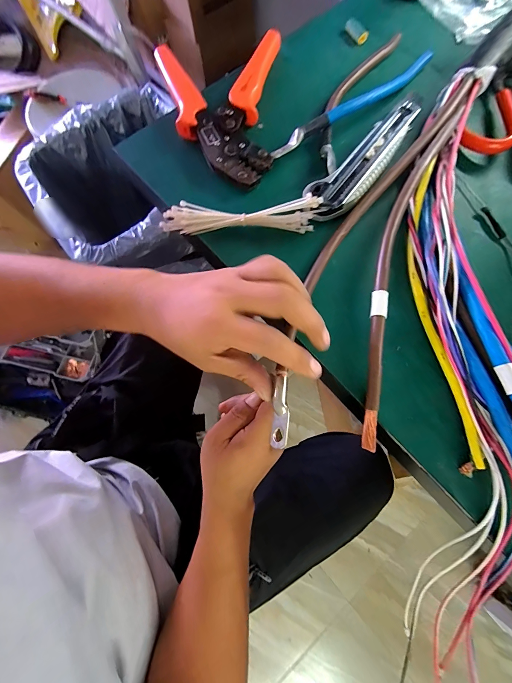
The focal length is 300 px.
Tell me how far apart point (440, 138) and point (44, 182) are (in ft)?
2.876

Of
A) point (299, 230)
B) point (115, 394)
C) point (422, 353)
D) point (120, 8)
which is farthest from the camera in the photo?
point (120, 8)

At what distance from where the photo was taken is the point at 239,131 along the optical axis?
11.18 inches

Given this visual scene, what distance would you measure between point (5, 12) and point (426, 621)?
334.2cm

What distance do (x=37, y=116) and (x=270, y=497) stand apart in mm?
1129

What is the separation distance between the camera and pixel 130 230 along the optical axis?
0.612 m

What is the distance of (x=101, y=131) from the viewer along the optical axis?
705 mm

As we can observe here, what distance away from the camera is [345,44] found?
1.089 feet

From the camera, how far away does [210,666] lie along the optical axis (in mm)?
242

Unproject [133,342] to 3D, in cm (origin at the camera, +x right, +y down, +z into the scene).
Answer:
(-20.5, 0.3, 49.7)

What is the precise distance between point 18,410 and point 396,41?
4.154 feet

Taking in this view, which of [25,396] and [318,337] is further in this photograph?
[25,396]

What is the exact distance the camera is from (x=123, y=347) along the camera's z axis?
494 millimetres

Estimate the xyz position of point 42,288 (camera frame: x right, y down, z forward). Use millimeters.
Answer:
(-177, -44, 246)

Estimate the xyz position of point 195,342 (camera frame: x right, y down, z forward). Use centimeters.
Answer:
(-4.4, 0.1, 21.2)

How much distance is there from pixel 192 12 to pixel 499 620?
2.012 metres

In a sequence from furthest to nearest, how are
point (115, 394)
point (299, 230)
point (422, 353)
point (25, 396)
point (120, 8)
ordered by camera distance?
1. point (120, 8)
2. point (25, 396)
3. point (115, 394)
4. point (299, 230)
5. point (422, 353)

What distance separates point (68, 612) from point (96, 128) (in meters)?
0.886

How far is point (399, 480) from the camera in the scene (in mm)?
538

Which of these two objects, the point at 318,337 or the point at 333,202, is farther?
the point at 333,202

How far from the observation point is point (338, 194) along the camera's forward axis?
0.830 ft

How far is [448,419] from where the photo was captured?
0.218 meters

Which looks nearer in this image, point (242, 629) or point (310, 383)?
point (242, 629)
